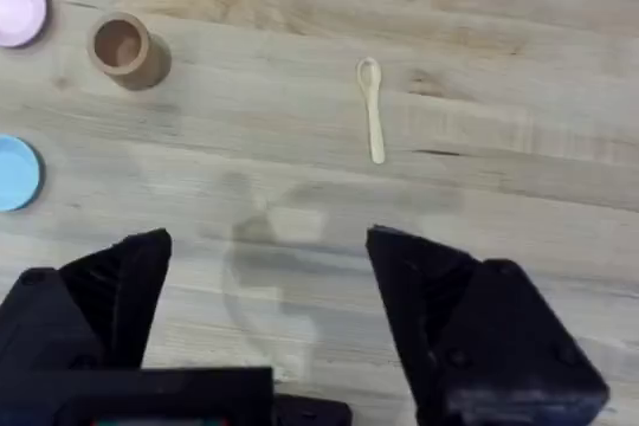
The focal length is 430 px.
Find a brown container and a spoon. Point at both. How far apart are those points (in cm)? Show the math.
Brown container: at (130, 55), depth ≈ 44.0 cm
Spoon: at (369, 83), depth ≈ 45.9 cm
Gap across the image ≈ 24.8 cm
Depth gap = 45.9 - 44.0 = 1.9 cm
Straight-line distance = √(gap across the image² + depth gap²) = √(24.8² + 1.9²) = 24.9 cm
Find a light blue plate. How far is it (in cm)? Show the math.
Pixel: (1, 175)
Edges: (2, 135), (2, 211)
Size in the image = 211 - 135 = 76 px
True size ≈ 7.8 cm
Depth = focal length · true size / size in the image = 430 · 7.8 / 76 = 44.1 cm
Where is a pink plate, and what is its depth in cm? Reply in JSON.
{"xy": [6, 19], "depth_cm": 44.9}
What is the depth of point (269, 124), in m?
0.459
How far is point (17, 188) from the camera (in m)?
0.451
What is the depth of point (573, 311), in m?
0.465
